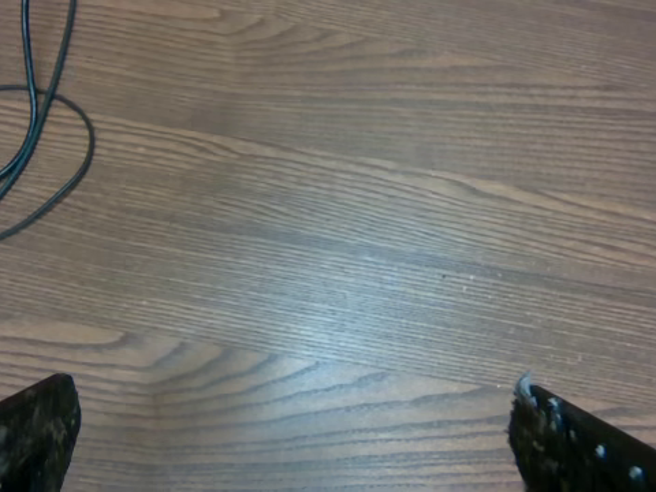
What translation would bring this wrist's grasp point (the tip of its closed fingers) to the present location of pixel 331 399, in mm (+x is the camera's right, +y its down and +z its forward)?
(9, 71, 209)

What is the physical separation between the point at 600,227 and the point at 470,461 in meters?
0.22

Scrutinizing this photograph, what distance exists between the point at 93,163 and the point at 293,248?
0.17 m

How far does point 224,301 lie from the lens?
0.31 metres

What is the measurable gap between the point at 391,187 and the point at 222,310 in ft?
0.53

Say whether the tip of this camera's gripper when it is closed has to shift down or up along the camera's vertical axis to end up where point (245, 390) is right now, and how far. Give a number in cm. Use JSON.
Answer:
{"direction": "down", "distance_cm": 6.4}

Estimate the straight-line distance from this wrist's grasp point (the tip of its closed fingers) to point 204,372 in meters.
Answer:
0.22

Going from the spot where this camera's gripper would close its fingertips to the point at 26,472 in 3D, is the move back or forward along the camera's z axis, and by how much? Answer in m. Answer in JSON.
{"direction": "back", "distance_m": 0.018}

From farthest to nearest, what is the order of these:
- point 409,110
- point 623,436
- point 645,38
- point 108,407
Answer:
point 645,38 > point 409,110 > point 108,407 > point 623,436

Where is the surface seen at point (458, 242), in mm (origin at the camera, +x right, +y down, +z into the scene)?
(101, -3, 352)

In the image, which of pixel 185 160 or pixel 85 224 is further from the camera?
pixel 185 160

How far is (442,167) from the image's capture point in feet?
1.21

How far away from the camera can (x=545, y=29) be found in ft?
1.41

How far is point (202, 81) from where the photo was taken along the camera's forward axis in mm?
359

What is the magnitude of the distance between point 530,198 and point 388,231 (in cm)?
12.6

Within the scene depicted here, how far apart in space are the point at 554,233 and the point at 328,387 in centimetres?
21.9

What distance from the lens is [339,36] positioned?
39.2 centimetres

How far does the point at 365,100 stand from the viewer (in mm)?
376

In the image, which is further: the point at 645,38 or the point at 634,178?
the point at 645,38

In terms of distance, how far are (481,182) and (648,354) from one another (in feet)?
0.59

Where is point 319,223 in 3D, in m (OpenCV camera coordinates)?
(-0.007, -0.017, 0.339)

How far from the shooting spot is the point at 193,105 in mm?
351

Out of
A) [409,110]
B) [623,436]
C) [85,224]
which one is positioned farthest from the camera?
[409,110]

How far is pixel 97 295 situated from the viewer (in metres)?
0.30

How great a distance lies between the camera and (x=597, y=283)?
0.36 m

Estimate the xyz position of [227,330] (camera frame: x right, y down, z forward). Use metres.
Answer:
(-0.070, 0.059, 0.306)

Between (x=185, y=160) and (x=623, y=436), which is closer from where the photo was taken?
(x=623, y=436)
